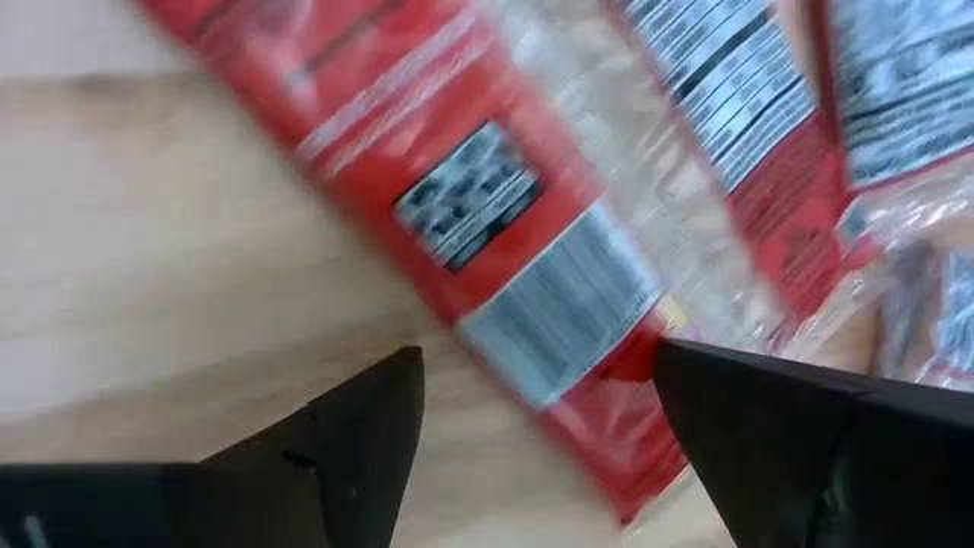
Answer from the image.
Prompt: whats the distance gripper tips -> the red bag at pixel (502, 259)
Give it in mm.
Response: 29 mm

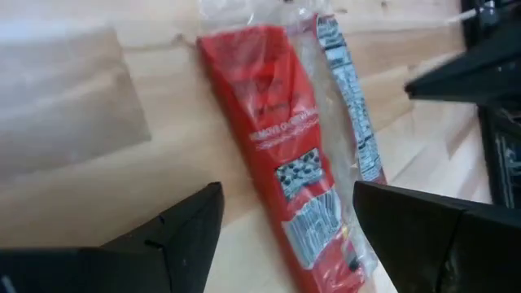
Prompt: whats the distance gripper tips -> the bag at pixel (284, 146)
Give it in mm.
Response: 26 mm

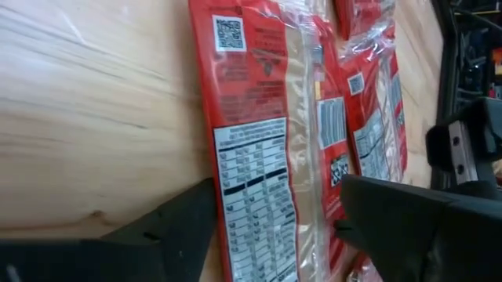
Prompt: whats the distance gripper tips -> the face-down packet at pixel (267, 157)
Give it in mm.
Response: 15 mm

